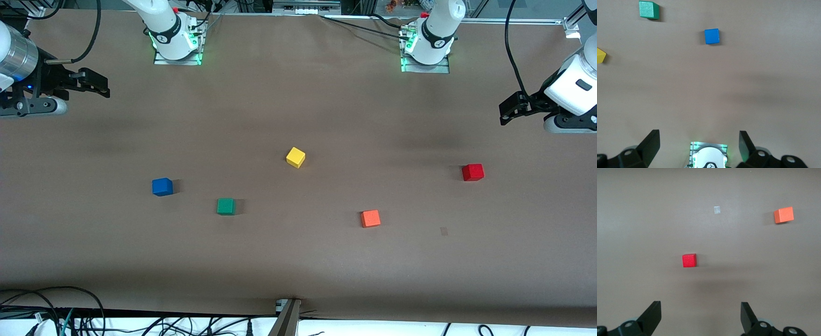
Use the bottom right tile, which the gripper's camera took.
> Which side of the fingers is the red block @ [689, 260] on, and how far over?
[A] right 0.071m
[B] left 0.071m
[B] left 0.071m
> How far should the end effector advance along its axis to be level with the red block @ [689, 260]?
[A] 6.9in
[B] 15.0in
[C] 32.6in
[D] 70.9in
[B] 15.0in
